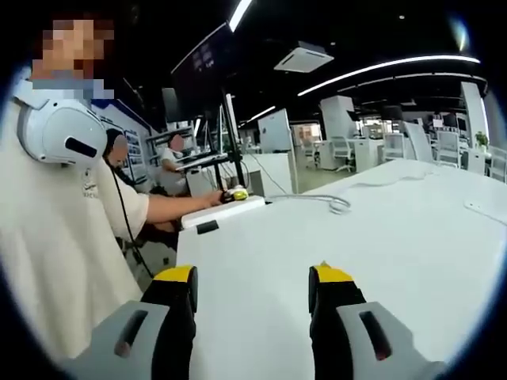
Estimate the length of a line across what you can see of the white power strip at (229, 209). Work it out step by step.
Real span ~ 22.3 cm
Edges: (182, 223), (264, 200)
Span in the image = sqrt((264 - 182)**2 + (223 - 200)**2) = 85 px
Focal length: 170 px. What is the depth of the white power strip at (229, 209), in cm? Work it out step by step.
Depth = focal length * real span / span in the image = 170 * 22.3 / 85 = 44.6 cm
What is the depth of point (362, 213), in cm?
28.8
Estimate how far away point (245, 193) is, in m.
0.500
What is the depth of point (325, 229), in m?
0.269
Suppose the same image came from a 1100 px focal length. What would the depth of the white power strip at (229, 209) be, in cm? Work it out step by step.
Depth = focal length * real span / span in the image = 1100 * 22.3 / 85 = 288.6 cm
